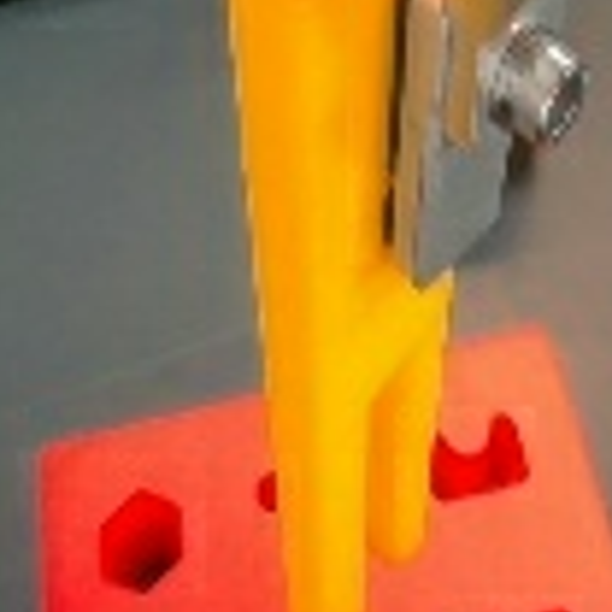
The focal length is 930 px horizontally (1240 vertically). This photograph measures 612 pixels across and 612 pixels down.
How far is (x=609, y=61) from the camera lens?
1.893ft

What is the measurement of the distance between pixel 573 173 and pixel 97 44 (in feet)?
1.002

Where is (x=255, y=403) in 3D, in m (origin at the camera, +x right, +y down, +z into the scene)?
(-0.022, 0.032, 0.405)

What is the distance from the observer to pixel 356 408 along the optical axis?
0.533 ft

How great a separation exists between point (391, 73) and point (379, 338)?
44 millimetres

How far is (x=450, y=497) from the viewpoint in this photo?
1.304 ft

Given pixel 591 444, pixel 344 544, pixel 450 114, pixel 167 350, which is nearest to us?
pixel 450 114

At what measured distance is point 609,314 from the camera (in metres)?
0.484

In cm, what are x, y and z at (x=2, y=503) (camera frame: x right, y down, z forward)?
(-14.6, 7.1, 44.4)

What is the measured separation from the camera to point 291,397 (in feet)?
0.513

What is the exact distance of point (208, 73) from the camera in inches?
23.00

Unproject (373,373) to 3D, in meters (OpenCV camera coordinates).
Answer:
(0.012, 0.009, 0.161)

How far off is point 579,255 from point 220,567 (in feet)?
0.818

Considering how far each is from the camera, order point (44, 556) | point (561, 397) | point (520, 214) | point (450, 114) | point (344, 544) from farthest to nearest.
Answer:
point (520, 214)
point (561, 397)
point (44, 556)
point (344, 544)
point (450, 114)

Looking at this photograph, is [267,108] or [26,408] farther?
[26,408]

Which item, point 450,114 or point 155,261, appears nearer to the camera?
point 450,114

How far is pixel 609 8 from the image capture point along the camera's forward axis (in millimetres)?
600

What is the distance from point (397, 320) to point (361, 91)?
46 mm

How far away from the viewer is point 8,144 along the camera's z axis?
0.561m

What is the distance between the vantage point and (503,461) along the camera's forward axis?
0.401 meters

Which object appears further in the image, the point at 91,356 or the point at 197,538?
the point at 91,356

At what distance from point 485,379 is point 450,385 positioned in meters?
0.016

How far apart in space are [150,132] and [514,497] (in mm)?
291
